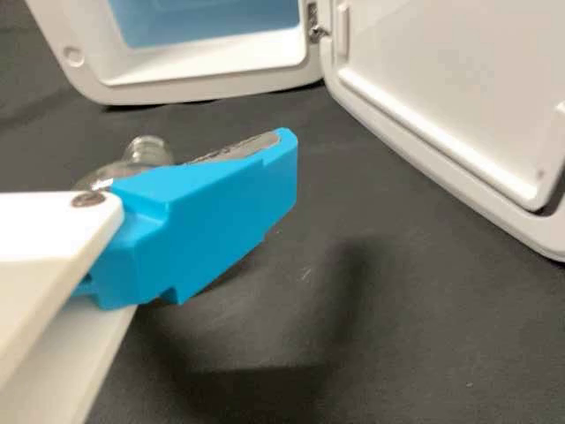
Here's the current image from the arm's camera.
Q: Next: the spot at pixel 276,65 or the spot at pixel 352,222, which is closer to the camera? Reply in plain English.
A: the spot at pixel 352,222
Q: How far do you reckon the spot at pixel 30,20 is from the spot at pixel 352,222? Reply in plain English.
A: I get 0.817 m.
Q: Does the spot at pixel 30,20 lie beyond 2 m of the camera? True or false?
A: false
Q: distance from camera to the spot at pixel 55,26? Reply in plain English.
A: Roughly 0.364 m.
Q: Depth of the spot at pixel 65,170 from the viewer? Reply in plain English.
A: It's about 0.352 m away.
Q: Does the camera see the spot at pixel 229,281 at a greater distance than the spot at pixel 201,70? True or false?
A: false
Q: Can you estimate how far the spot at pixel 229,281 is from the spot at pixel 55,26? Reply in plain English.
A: Close to 0.309 m.
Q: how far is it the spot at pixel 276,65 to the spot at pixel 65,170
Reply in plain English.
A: Approximately 0.221 m.
